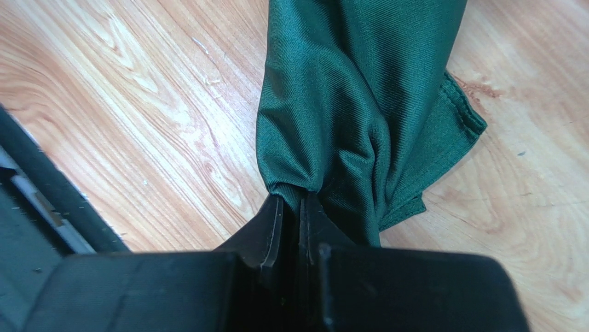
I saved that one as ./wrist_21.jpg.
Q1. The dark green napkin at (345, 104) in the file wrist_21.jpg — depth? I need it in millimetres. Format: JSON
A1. {"value_mm": 128}

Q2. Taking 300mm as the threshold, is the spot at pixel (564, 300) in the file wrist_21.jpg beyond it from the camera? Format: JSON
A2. {"value": false}

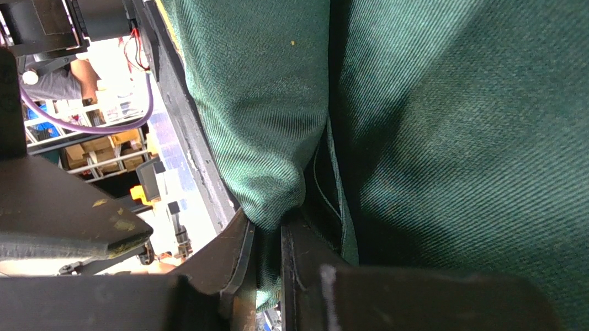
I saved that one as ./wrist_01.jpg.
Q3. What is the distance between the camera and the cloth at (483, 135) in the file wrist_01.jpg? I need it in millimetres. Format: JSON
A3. {"value_mm": 72}

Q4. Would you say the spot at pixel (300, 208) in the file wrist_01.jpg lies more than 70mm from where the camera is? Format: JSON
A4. {"value": true}

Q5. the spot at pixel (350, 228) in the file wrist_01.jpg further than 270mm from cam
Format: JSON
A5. {"value": false}

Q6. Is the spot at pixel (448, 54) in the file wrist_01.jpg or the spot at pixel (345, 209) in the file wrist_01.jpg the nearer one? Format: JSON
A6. {"value": "spot at pixel (448, 54) in the file wrist_01.jpg"}

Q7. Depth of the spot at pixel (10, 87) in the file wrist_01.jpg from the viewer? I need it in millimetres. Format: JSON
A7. {"value_mm": 122}

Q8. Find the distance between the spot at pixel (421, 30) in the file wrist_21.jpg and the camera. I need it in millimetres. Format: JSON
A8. {"value_mm": 126}

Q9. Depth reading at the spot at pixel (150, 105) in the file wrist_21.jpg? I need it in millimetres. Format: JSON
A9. {"value_mm": 170}

